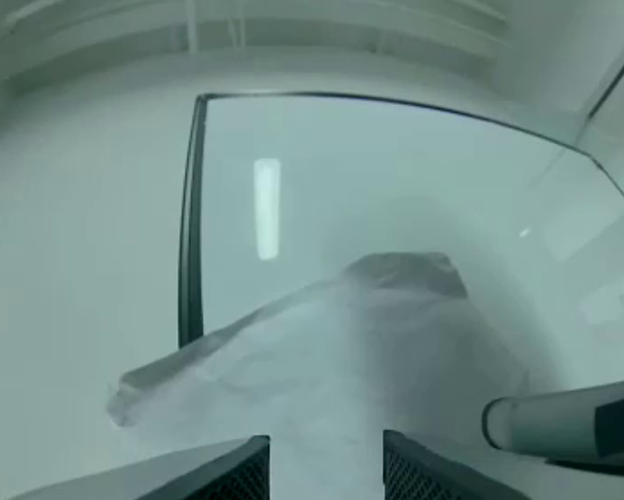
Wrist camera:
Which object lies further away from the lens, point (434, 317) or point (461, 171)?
Point (461, 171).

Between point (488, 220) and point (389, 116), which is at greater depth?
Point (389, 116).

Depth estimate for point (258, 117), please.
Approx. 40.2 centimeters.

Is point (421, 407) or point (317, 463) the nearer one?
Point (317, 463).

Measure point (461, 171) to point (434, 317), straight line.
Approx. 28.1 centimeters.

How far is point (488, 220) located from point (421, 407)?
Approx. 26.7 centimeters.

